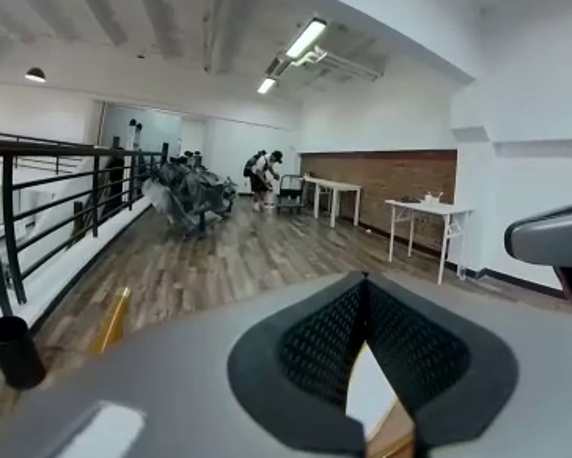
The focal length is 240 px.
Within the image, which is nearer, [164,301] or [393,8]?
[393,8]

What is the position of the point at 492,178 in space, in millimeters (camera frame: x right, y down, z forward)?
(2012, -390, 1724)

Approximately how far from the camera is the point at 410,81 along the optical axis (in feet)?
8.532

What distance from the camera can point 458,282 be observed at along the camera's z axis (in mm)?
1998

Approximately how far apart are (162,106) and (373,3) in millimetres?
5915

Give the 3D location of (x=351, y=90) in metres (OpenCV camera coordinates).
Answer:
(1.180, -2.723, 4.025)

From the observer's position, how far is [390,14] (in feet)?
3.563

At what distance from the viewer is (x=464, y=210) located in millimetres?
1845

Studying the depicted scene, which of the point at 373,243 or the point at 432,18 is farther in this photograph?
the point at 373,243

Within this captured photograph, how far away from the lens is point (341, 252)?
300.3 cm

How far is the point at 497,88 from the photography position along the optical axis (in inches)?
55.23

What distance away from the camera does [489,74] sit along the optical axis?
1.431m

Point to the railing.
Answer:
[10,236]

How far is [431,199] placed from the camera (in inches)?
90.27

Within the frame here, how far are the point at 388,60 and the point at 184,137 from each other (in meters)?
5.422

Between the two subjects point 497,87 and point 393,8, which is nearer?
point 393,8

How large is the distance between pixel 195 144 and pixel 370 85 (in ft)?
15.664

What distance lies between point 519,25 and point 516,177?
5.288 ft
